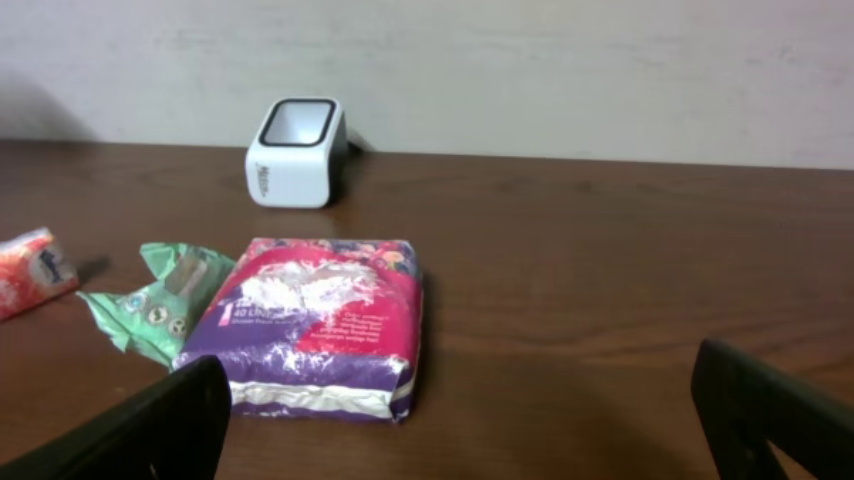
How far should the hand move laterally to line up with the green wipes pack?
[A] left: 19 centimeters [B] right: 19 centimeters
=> [A]
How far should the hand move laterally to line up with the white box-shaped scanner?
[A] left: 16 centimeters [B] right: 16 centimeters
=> [A]
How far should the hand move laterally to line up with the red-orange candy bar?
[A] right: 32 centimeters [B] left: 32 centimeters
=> [B]
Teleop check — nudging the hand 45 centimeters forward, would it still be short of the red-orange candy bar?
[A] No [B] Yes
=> [A]
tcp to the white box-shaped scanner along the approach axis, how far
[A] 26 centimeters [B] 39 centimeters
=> [B]
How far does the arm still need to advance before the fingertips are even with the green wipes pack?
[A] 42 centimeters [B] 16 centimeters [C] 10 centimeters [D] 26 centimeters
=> [B]
